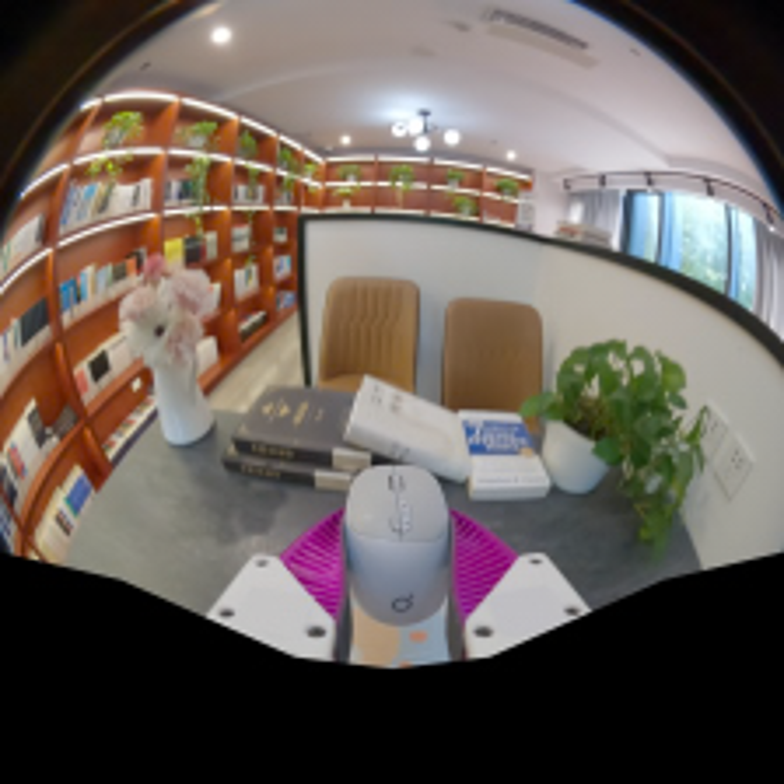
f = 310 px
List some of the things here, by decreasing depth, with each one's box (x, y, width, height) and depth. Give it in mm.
1. green potted plant: [452, 196, 28, 21], 3872 mm
2. green potted plant: [336, 164, 24, 18], 3733 mm
3. green potted plant: [388, 164, 25, 42], 3712 mm
4. green potted plant: [444, 168, 22, 21], 3665 mm
5. green potted plant: [494, 178, 28, 22], 3575 mm
6. brown leather chair: [318, 276, 102, 116], 1316 mm
7. brown leather chair: [441, 298, 101, 115], 1045 mm
8. black hardcover book: [234, 385, 151, 87], 495 mm
9. white flower vase: [150, 360, 64, 84], 495 mm
10. white book: [458, 410, 92, 90], 492 mm
11. white book: [343, 374, 126, 109], 484 mm
12. black hardcover book: [220, 444, 134, 50], 457 mm
13. white flower vase: [542, 420, 67, 74], 436 mm

